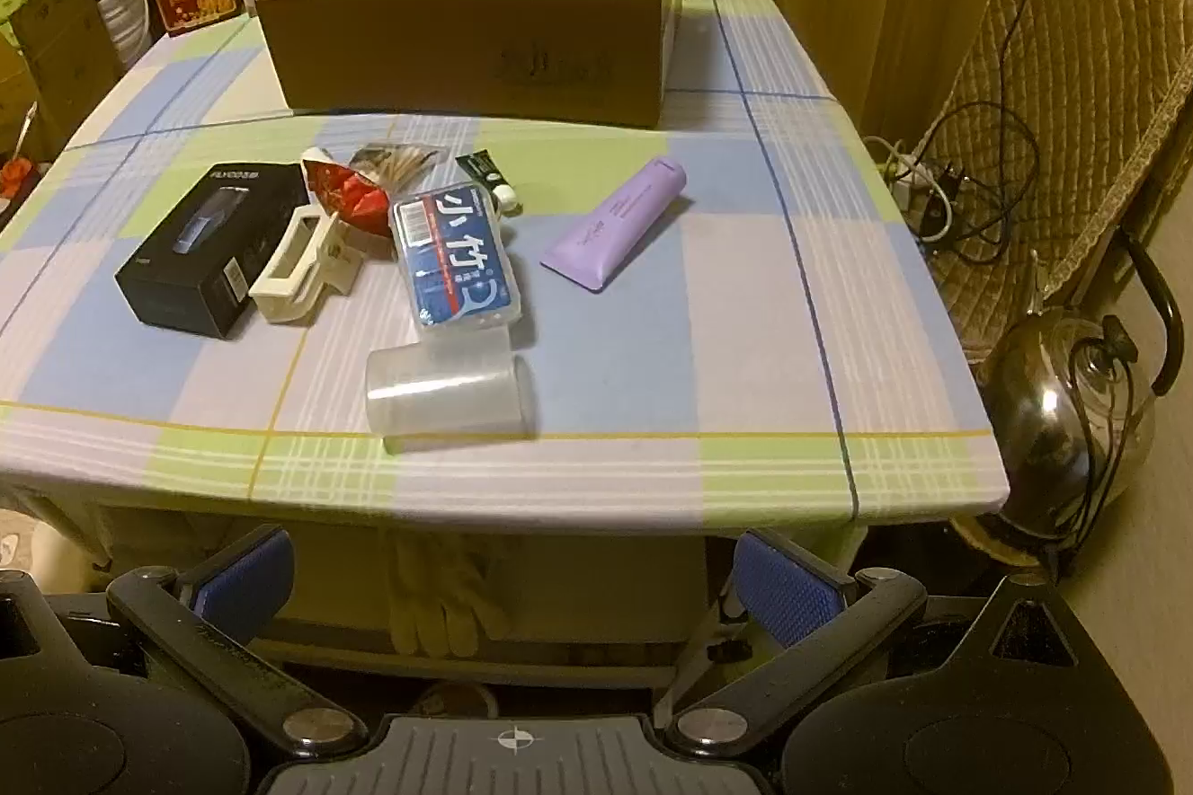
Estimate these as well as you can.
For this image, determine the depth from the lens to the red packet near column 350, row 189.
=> 391 mm.
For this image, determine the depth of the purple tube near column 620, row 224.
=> 391 mm.
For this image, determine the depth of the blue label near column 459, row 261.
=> 348 mm.
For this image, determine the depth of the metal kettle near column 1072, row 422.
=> 471 mm.
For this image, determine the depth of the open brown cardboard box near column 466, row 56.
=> 479 mm.
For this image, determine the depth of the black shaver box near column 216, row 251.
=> 374 mm.
